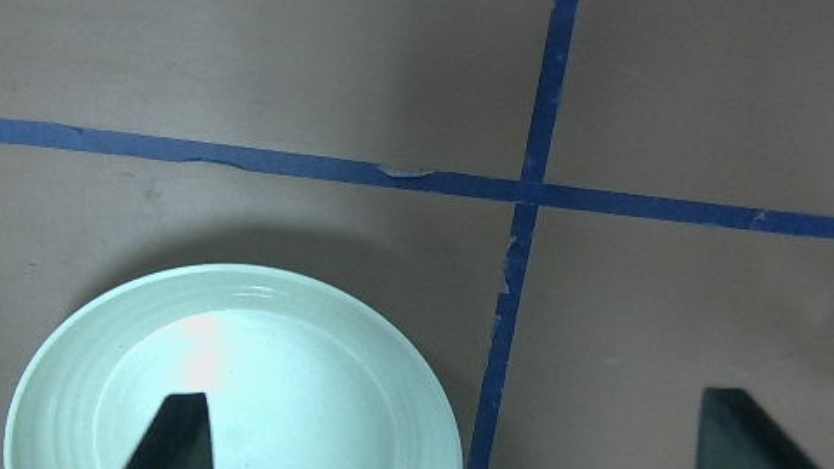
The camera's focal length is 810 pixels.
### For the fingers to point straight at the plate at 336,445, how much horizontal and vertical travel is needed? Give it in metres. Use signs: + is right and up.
-0.042, -0.106

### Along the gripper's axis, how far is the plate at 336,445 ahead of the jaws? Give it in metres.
0.190

